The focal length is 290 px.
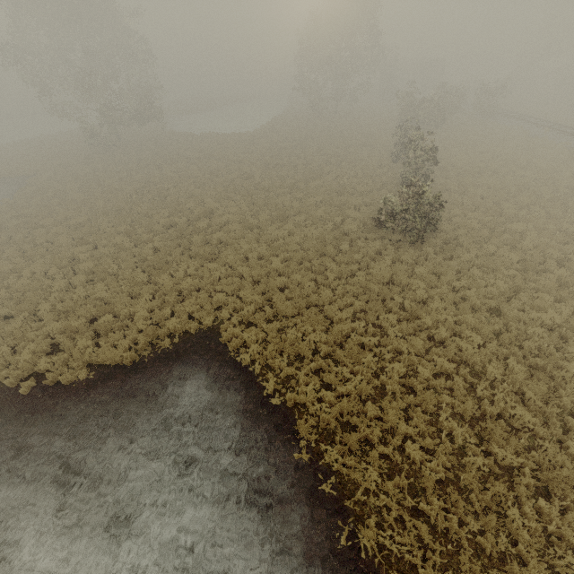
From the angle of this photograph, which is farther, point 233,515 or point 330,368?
point 330,368

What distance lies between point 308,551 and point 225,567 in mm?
1806

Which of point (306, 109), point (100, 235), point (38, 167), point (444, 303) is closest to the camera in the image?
point (444, 303)

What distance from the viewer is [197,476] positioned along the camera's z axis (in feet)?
24.7

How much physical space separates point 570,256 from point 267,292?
13.7 m

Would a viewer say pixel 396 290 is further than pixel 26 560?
Yes

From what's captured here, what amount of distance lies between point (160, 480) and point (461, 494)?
747 centimetres

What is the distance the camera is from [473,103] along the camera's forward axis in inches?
1340

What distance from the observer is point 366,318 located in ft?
36.1

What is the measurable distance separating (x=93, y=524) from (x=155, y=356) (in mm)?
4797

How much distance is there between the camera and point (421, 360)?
9398 millimetres

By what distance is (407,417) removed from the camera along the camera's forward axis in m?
8.21

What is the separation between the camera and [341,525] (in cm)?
638

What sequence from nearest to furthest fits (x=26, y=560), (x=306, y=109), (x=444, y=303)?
(x=26, y=560) → (x=444, y=303) → (x=306, y=109)

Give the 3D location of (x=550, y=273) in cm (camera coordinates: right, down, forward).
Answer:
(1088, -54, 1187)

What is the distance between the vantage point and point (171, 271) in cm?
1387

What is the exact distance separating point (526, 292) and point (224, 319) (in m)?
11.9

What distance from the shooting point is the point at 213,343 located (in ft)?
35.5

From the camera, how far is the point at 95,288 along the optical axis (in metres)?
13.1

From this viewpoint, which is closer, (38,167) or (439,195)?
(439,195)

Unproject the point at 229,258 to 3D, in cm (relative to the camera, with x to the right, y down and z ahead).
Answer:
(-295, -144, 1465)
